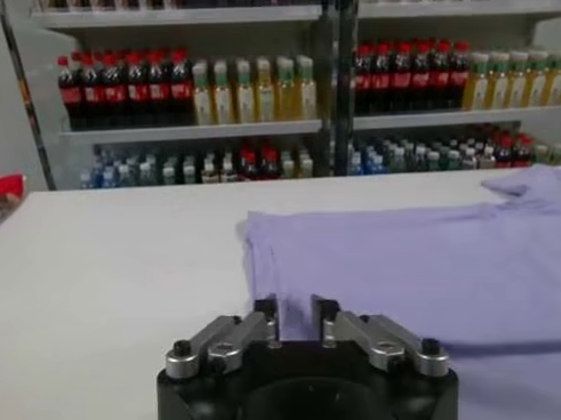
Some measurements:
**Question:** Which is closer: the spot at (504,347), the lavender T-shirt at pixel (454,263)?
**Answer:** spot at (504,347)

**Question:** If I'm looking through this camera, how far away is the spot at (5,309), in centimetres?
**Answer:** 31.4

**Question:** From the lavender T-shirt at pixel (454,263), how far is the spot at (5,309), in centimetres?
**Answer:** 41.5

**Question:** What's the camera depth reading for the spot at (265,234), in centimetres?
**Answer:** 42.3

**Question:** Depth comparison between the spot at (203,320) and the spot at (195,259): which is farther?
**Answer:** spot at (195,259)

**Question:** Can you tell if the spot at (515,178) is more than 40 centimetres away from the camera?
**Answer:** Yes.

